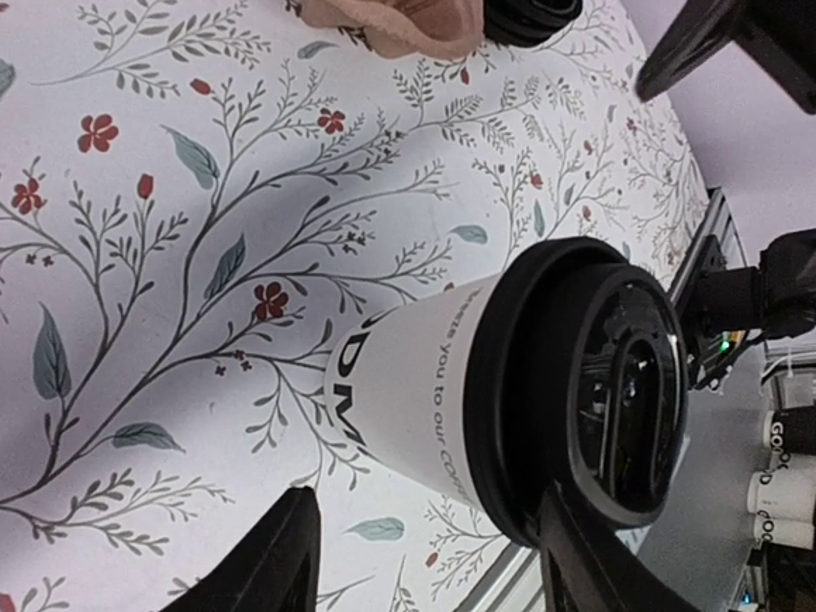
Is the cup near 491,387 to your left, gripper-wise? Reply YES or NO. NO.
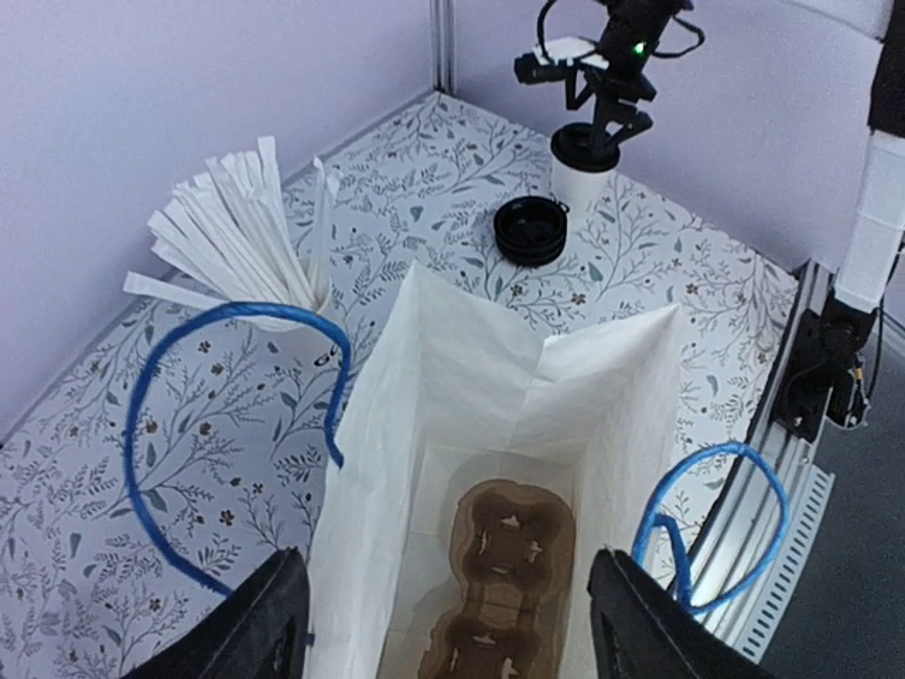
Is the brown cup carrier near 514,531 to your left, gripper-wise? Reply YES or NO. NO.
